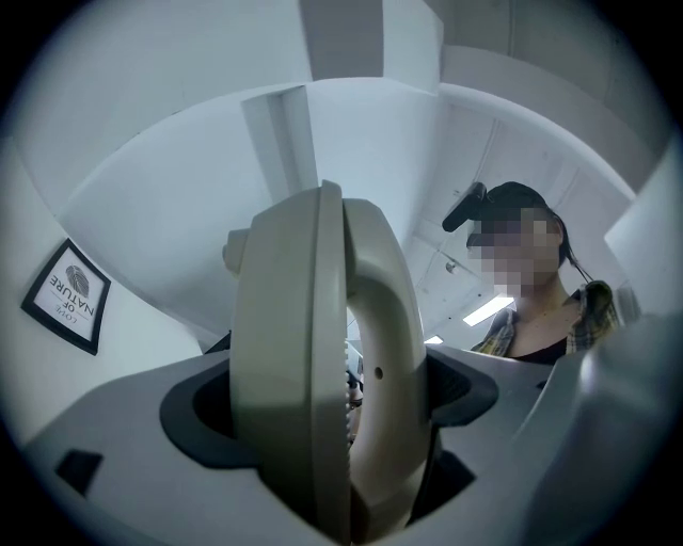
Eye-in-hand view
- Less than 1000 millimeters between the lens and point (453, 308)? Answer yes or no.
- No
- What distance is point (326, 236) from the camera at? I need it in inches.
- Its depth is about 2.9 inches.
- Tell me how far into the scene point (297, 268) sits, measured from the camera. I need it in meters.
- Looks like 0.070 meters.
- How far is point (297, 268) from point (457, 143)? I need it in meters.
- Looks like 1.944 meters.
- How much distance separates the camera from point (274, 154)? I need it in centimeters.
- I'd estimate 51.2 centimeters.
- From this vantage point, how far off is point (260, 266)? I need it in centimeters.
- It's roughly 7.2 centimeters from the lens.
